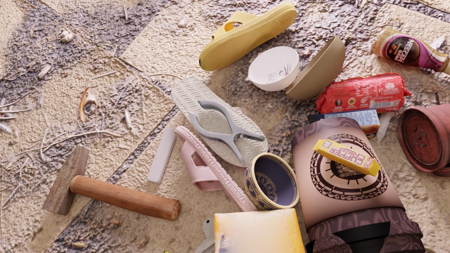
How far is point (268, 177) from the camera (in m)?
0.585
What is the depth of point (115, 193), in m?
0.678
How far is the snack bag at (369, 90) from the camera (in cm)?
65.0
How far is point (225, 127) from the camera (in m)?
0.683
